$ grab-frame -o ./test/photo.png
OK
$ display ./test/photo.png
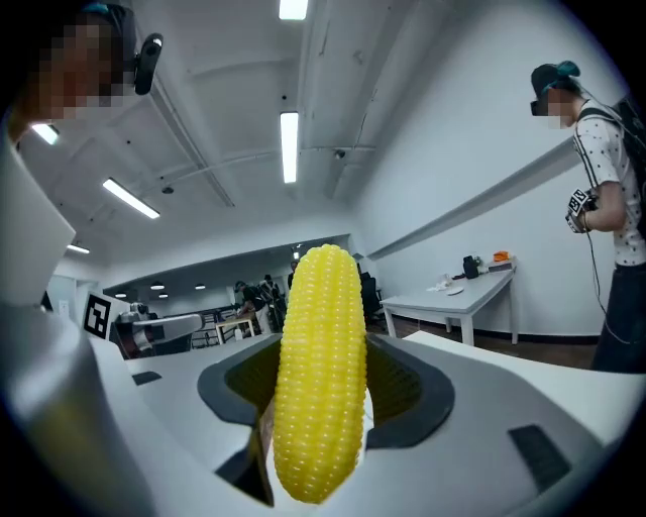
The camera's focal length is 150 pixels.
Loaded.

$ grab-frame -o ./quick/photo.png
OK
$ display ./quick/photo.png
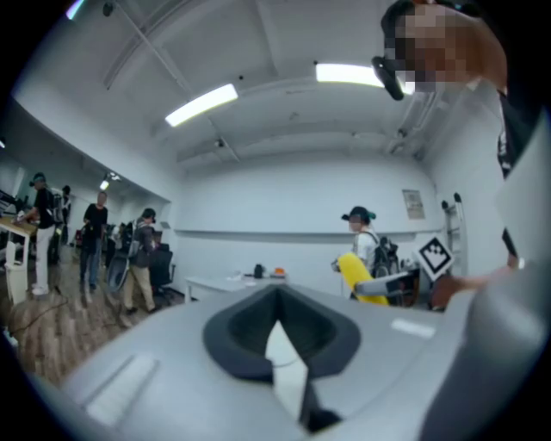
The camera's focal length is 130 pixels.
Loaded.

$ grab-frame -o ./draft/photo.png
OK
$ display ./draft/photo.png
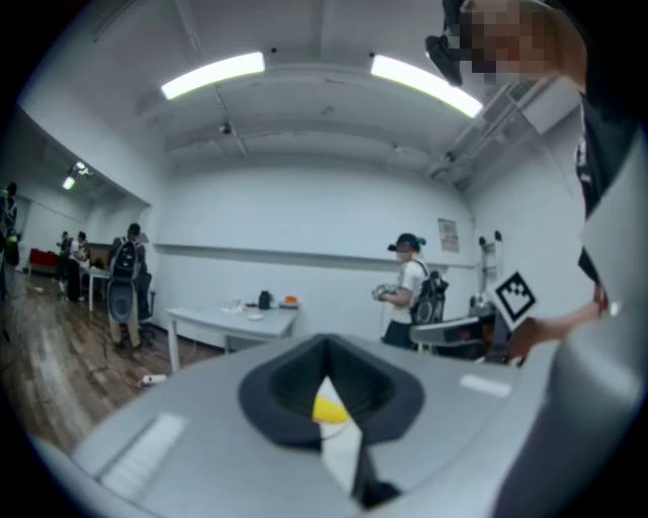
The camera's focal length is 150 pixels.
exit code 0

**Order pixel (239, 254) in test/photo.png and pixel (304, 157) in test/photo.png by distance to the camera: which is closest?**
pixel (304, 157) in test/photo.png

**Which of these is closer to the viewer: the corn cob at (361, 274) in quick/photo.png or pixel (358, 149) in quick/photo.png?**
the corn cob at (361, 274) in quick/photo.png

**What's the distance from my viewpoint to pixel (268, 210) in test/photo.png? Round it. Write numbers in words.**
eleven feet

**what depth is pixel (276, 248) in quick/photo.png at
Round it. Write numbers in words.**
seven feet

